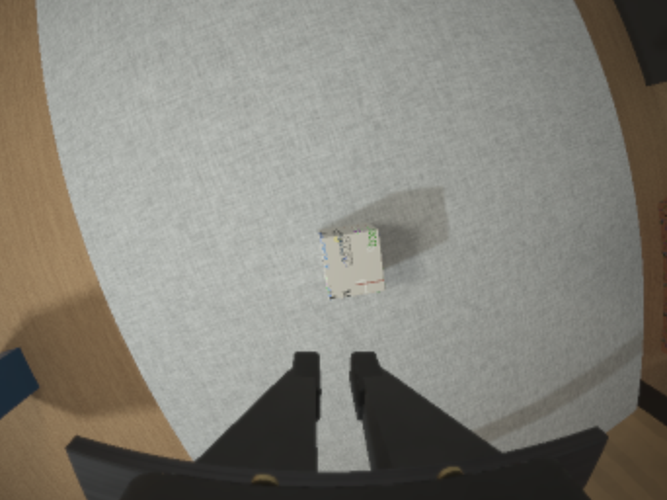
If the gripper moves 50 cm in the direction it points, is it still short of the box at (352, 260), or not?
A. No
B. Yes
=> A
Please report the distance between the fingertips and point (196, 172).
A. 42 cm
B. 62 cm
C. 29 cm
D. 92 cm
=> A
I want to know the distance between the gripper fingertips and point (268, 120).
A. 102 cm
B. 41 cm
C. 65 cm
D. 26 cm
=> B
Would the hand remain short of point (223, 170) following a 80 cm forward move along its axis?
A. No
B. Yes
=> A
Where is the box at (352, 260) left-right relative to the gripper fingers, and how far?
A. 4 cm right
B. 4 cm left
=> A
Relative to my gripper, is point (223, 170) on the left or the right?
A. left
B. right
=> A
